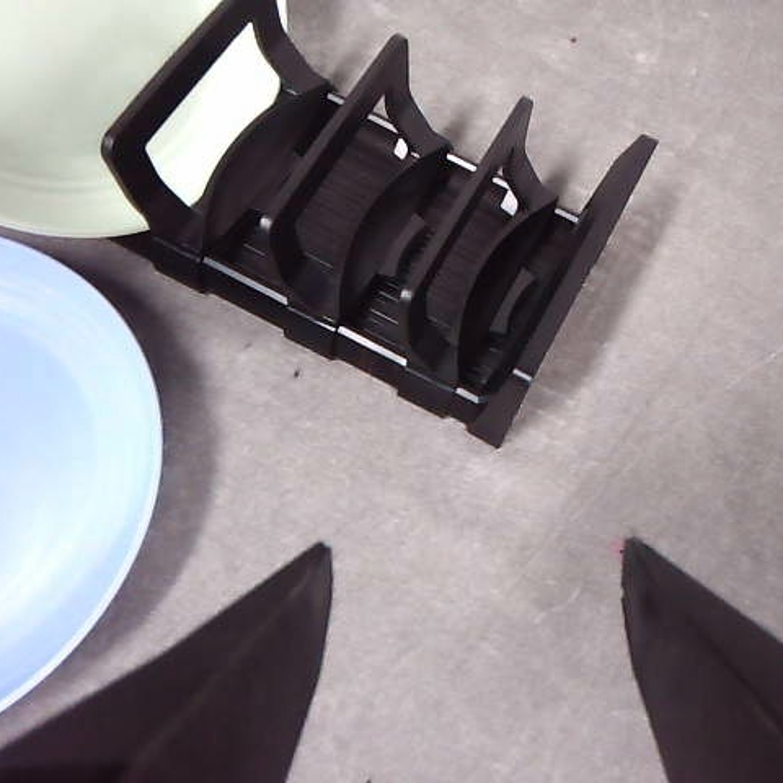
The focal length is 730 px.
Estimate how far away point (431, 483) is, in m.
0.312
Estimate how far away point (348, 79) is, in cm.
38.0
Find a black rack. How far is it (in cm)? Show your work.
Pixel: (424, 268)
Opposite edges: (156, 74), (577, 294)
Size in pixels = √((577 - 156)² + (294 - 74)²) = 475 px
Physical size ≈ 17.6 cm
Depth = focal length · physical size / size in pixels = 730 · 17.6 / 475 = 27.0 cm
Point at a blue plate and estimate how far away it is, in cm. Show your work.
Pixel: (51, 428)
Opposite edges: (51, 260), (51, 669)
Size in pixels = 669 - 260 = 409 px
Physical size ≈ 15.1 cm
Depth = focal length · physical size / size in pixels = 730 · 15.1 / 409 = 27.0 cm
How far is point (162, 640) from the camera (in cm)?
28.0
